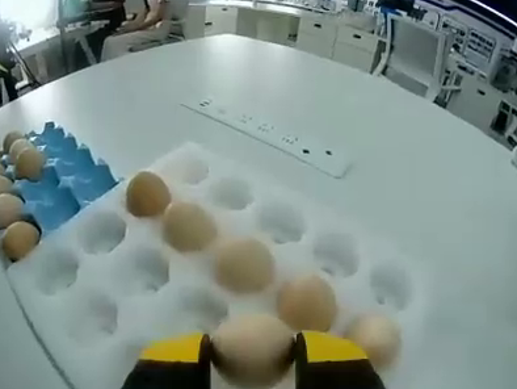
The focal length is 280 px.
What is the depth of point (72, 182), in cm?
23.4
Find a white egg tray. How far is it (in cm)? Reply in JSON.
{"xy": [101, 288], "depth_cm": 16.7}
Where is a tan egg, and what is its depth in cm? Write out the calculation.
Position in the image: (148, 195)
Endpoints: (148, 172), (148, 216)
Apparent span = 216 - 172 = 44 px
True span: about 3.6 cm
Depth = focal length * true span / apparent span = 280 * 3.6 / 44 = 22.9 cm
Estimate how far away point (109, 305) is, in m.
0.159
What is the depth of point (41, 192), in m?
0.232
